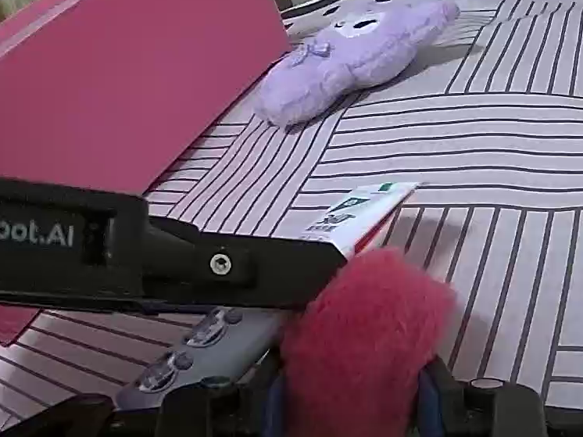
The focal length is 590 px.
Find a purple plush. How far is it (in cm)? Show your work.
Pixel: (365, 46)
Endpoints: (252, 101), (453, 3)
Apparent size = sqrt((453 - 252)^2 + (101 - 3)^2) = 224 px
True size: about 12.0 cm
Distance = focal length * true size / apparent size = 590 * 12.0 / 224 = 31.6 cm
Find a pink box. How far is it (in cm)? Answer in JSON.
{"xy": [109, 74], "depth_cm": 28.1}
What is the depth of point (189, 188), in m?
0.305
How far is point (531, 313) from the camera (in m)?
0.173
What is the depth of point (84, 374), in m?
0.214
